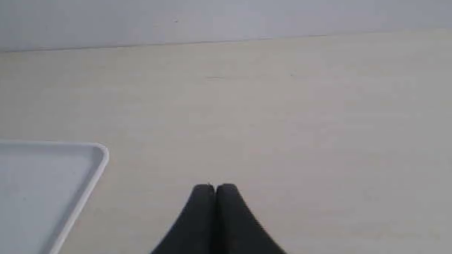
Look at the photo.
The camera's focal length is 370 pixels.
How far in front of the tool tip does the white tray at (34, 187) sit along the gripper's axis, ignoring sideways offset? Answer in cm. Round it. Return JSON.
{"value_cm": 23}
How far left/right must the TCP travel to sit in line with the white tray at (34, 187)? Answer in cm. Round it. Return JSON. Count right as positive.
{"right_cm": -18}
